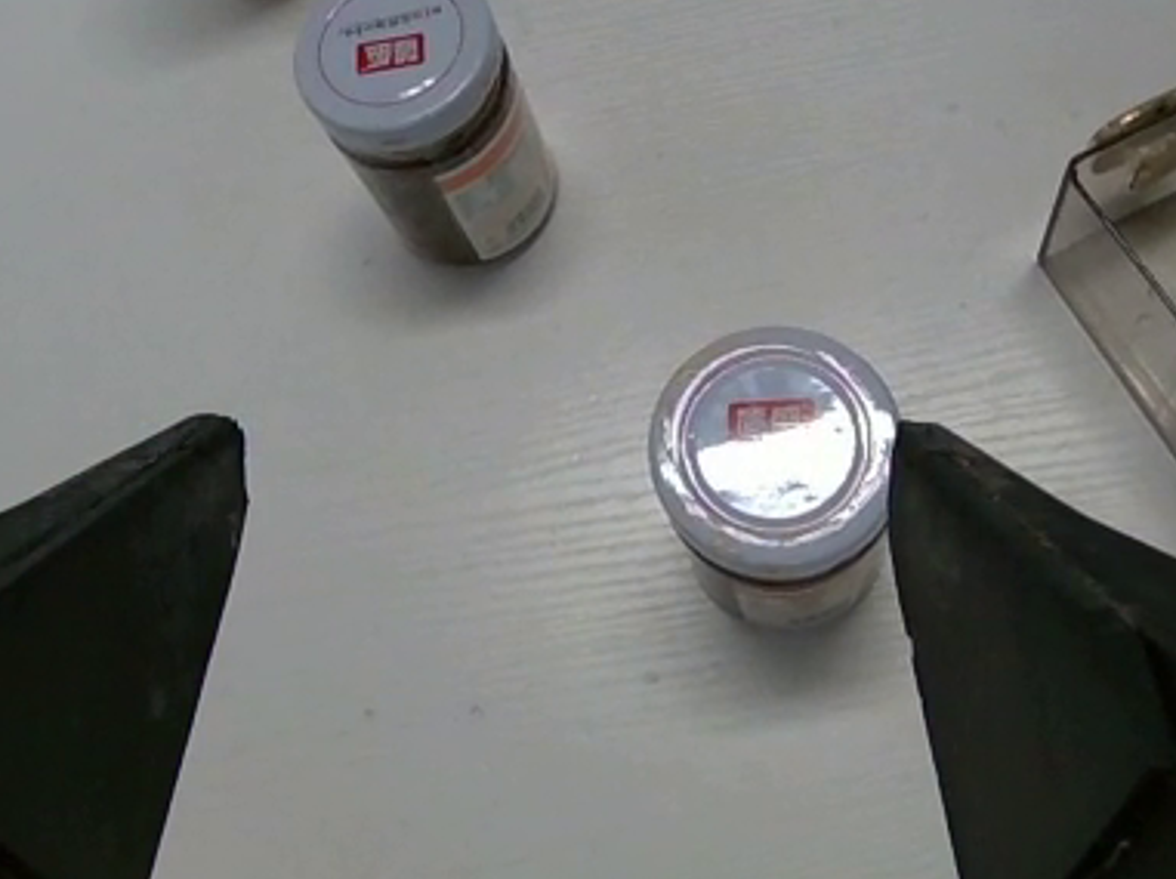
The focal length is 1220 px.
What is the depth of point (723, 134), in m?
0.44
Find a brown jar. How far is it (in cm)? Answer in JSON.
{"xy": [412, 84], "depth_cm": 34.9}
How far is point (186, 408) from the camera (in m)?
0.43
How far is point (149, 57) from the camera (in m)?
0.49
